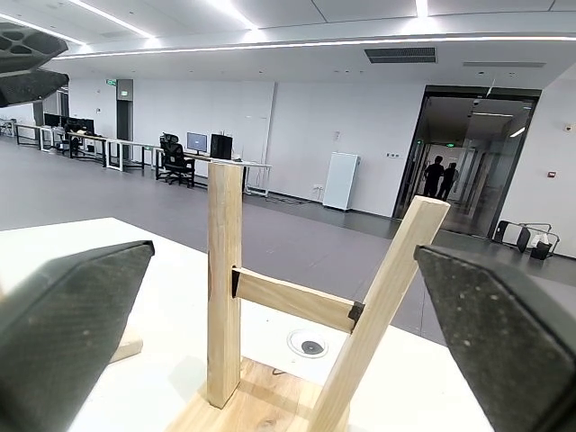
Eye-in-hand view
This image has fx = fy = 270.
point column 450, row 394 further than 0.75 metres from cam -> no
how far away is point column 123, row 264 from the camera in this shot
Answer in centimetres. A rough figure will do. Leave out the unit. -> 8
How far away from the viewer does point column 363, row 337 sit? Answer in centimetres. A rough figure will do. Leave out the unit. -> 20
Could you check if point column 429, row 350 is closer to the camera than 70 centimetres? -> yes
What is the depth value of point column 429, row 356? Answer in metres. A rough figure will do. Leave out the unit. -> 0.39
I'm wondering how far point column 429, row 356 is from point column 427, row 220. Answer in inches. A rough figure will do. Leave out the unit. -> 12
